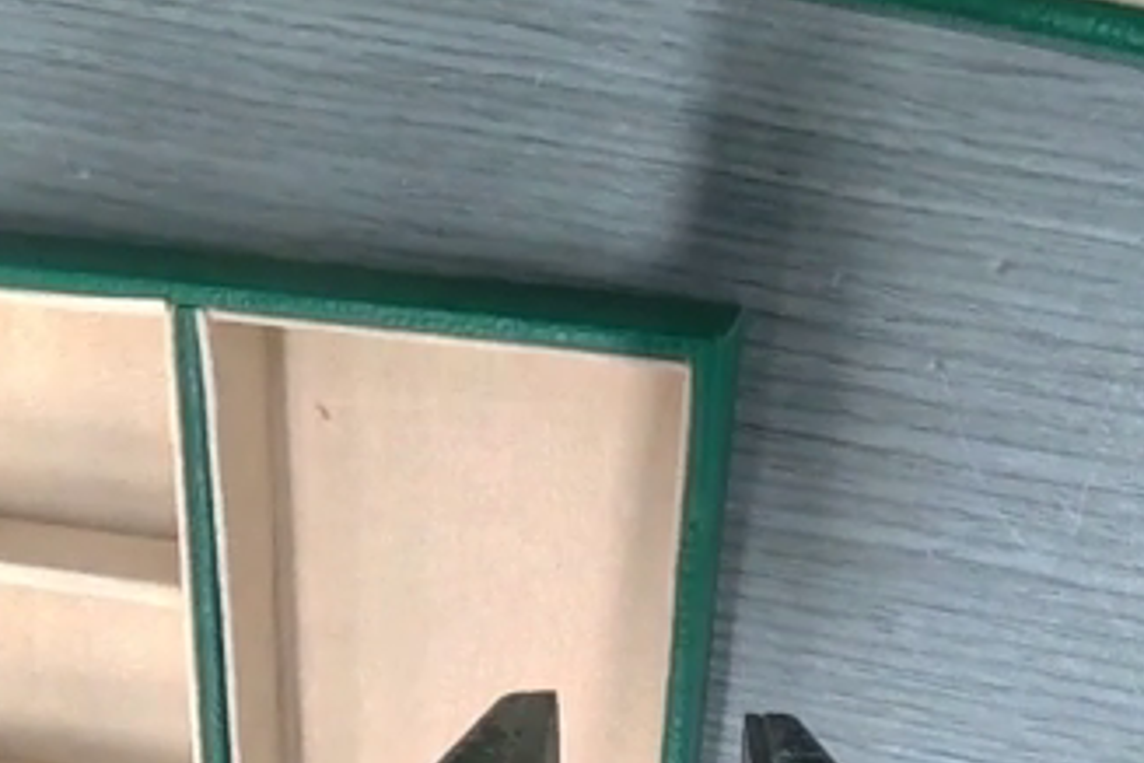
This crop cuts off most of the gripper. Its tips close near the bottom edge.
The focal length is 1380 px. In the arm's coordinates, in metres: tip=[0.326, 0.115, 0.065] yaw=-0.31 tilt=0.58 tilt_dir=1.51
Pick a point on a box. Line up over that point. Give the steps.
Box: pixel (197, 540)
Going straight down, the gripper lands at: (691, 623)
Gap right in the image ≈ -0.065 m
Gap up in the image ≈ 0.011 m
Image right, in the arm's axes = (cos(yaw), sin(yaw)) = (cos(-0.31), sin(-0.31)) = (0.952, -0.305)
Image up, in the arm's axes = (-sin(yaw), cos(yaw)) = (0.305, 0.952)
Move = gap right × image right + gap up × image up = -0.065 × (0.952, -0.305) + 0.011 × (0.305, 0.952) = (-0.059, 0.030) m
Target = tip + move = (0.326, 0.115) + (-0.059, 0.030) = (0.267, 0.145) m
Distance to move = √((-0.059)² + 0.030²) = 0.066 m
Lined up before moving (within 0.02 m)? 0.066 ≥ 0.02, so no
